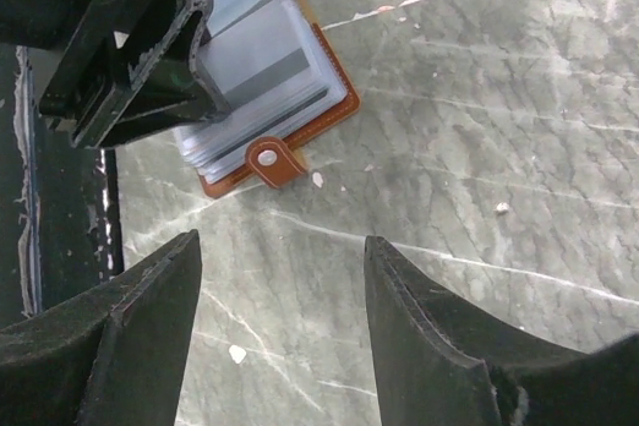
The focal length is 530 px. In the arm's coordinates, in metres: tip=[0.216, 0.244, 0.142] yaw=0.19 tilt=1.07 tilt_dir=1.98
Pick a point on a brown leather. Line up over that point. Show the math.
Brown leather: pixel (277, 174)
Where the gripper would land: (385, 255)
Error right in the image ≈ -0.050 m
Error up in the image ≈ 0.041 m
Image right, in the arm's axes = (cos(yaw), sin(yaw)) = (cos(0.19), sin(0.19)) = (0.982, 0.189)
Image up, in the arm's axes = (-sin(yaw), cos(yaw)) = (-0.189, 0.982)
Move = error right * image right + error up * image up = -0.050 * (0.982, 0.189) + 0.041 * (-0.189, 0.982) = (-0.057, 0.031) m
New position = tip + move = (0.216, 0.244) + (-0.057, 0.031) = (0.159, 0.275) m
Length of the move = sqrt((-0.057)^2 + 0.031^2) = 0.065 m
Lined up before moving (within 0.02 m)? 0.065 >= 0.02, so no
